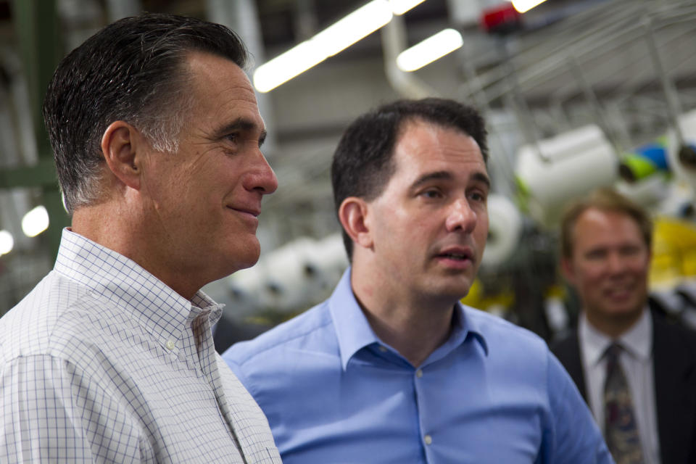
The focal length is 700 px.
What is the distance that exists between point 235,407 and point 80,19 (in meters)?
7.48

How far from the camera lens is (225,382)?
111cm

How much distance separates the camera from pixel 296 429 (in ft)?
4.46

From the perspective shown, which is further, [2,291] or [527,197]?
[2,291]

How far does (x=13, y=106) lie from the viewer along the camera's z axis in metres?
10.3

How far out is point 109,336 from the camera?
2.66 ft

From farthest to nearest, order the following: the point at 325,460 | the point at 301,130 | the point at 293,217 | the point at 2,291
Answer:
the point at 301,130 → the point at 2,291 → the point at 293,217 → the point at 325,460

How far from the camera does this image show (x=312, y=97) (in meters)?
11.3

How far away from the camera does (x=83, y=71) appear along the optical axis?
3.00ft

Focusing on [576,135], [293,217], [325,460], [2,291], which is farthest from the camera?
[2,291]

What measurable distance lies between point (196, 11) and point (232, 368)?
808 centimetres

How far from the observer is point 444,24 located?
11094 mm

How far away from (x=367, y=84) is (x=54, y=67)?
9.72 meters

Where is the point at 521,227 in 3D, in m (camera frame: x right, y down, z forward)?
(0.64, -0.02, 2.59)

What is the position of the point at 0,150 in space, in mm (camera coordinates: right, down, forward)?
(-5070, -1190, 10180)

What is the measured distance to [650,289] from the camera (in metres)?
2.61

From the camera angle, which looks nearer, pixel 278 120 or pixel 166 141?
pixel 166 141

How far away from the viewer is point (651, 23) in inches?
64.7

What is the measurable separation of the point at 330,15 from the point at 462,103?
9635 mm

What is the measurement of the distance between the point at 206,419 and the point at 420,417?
60 cm

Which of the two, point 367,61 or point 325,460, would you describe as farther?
point 367,61

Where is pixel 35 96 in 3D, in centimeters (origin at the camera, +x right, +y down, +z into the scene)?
(-77, -34, 172)

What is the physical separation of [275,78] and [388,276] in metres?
4.23
